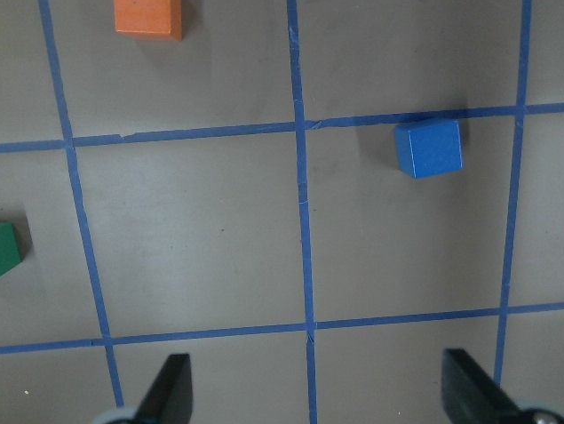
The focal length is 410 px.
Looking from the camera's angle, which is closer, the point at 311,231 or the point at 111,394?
the point at 311,231

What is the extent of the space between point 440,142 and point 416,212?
0.320 ft

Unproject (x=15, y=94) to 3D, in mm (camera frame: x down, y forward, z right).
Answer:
(-120, 422, -273)

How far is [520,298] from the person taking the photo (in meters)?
0.496

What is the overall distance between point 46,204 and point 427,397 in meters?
0.514

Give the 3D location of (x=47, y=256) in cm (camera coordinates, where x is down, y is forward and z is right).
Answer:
(5.0, 46.7, -26.5)

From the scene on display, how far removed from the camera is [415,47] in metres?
0.420

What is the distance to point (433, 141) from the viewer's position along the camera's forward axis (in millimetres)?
394

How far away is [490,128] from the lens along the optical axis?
1.453ft

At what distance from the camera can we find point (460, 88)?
0.431m

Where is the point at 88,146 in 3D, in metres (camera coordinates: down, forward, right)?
(-0.070, 0.437, -0.205)

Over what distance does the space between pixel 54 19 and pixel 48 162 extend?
14.4 centimetres

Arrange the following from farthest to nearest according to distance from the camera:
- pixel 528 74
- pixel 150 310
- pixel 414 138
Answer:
1. pixel 150 310
2. pixel 528 74
3. pixel 414 138

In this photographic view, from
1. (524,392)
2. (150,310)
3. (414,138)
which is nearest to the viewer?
(414,138)

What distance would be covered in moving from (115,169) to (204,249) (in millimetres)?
130

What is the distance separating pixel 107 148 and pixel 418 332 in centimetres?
41.7

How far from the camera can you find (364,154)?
0.447m

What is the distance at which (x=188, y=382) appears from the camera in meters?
0.143

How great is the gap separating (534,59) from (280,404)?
1.615 ft

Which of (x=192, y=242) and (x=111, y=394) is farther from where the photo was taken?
(x=111, y=394)

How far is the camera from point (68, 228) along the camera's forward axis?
0.460 m

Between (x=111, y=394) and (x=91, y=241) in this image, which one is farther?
(x=111, y=394)

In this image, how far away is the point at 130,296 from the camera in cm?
48.3
